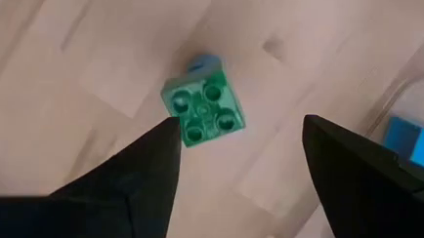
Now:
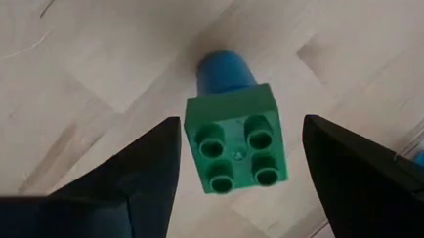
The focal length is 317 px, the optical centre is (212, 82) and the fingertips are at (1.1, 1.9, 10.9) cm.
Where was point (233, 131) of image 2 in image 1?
[195, 91]
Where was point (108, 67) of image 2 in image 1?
[116, 80]
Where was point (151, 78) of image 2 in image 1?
[151, 83]
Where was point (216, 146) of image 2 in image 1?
[184, 104]
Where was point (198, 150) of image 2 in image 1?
[172, 108]
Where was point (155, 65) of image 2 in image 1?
[153, 71]
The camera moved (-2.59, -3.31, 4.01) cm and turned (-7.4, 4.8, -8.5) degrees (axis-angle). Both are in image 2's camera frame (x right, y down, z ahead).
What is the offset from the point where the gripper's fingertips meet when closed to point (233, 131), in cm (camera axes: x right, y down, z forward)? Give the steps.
Match in image 1: (195, 91)
Lens distortion: small
Without the rotation = (195, 91) rotated by (7.4, -4.8, 8.5) degrees = (170, 45)
Shift in y = 45 - 131 = -86 px
Pixels from centre = 45 - 82 = -37 px
Depth = (focal length × move down - pixels from centre × move ahead) / shift = (317 × (-3.31) - (-37) × 4.01) / (-86) = (-1049.27 - (-148.37)) / (-86) = -900.9 / (-86) = 10.5 cm
Right of the camera = (x - centre x) × depth / focal length = (233 - 212) × 10.5 / 317 = 0.7 cm
Down from the camera = (y - centre y) × depth / focal length = (131 - 82) × 10.5 / 317 = 1.6 cm
From the fingertips = (right, down, depth) - fingertips = (0.7, 1.6, 10.5) - (1.1, 1.9, 10.9) = (-0.4, -0.3, -0.4) cm
Would the fingertips close on that exact spot? yes
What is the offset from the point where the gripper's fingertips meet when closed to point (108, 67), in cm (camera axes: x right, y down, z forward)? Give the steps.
Match in image 1: (116, 80)
Lens distortion: small
Without the rotation = (116, 80) rotated by (7.4, -4.8, 8.5) degrees = (89, 21)
Shift in y = 21 - 67 = -46 px
Pixels from centre = 21 - 82 = -61 px
Depth = (focal length × move down - pixels from centre × move ahead) / shift = (317 × (-3.31) - (-61) × 4.01) / (-46) = (-1049.27 - (-244.61)) / (-46) = -804.66 / (-46) = 17.5 cm
Right of the camera = (x - centre x) × depth / focal length = (108 - 212) × 17.5 / 317 = -5.7 cm
Down from the camera = (y - centre y) × depth / focal length = (67 - 82) × 17.5 / 317 = -0.8 cm
From the fingertips = (right, down, depth) - fingertips = (-5.7, -0.8, 17.5) - (1.1, 1.9, 10.9) = (-6.8, -2.7, 6.6) cm
Would the fingertips close on that exact spot? no
